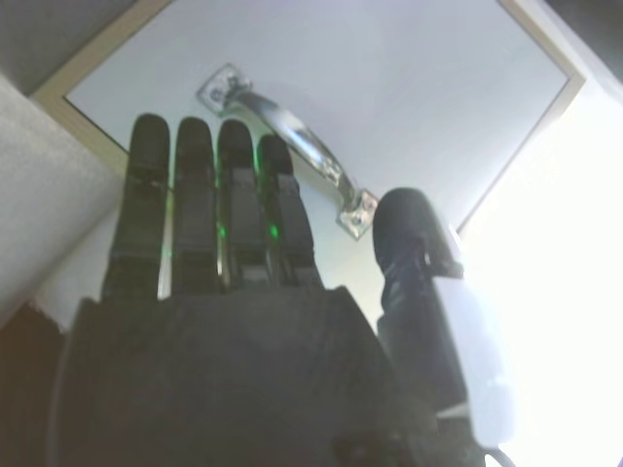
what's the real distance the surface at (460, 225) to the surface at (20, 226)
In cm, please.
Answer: 35.1 cm
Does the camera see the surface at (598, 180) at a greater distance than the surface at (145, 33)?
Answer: yes
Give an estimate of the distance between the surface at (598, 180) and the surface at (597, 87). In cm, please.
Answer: 13.9 cm
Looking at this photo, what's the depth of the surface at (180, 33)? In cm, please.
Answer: 19.2 cm
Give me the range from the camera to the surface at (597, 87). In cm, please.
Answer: 42.2 cm
